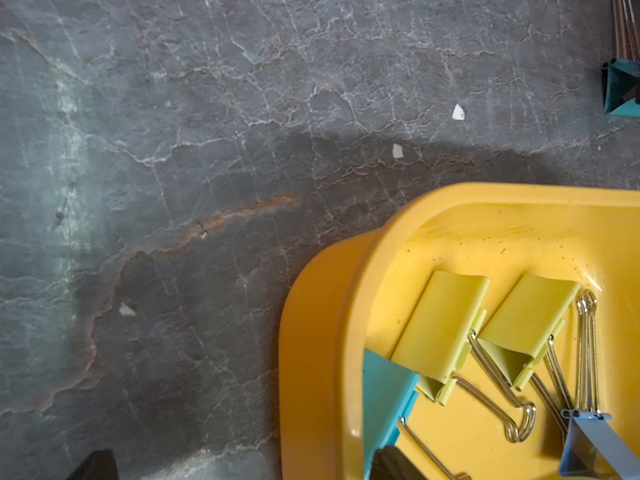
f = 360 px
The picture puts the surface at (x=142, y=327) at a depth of 0.122m.
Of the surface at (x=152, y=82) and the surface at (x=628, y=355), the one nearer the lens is the surface at (x=152, y=82).
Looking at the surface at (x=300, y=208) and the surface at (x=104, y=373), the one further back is the surface at (x=300, y=208).
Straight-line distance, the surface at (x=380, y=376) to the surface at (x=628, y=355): 0.187m.
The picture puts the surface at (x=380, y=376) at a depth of 0.151m.
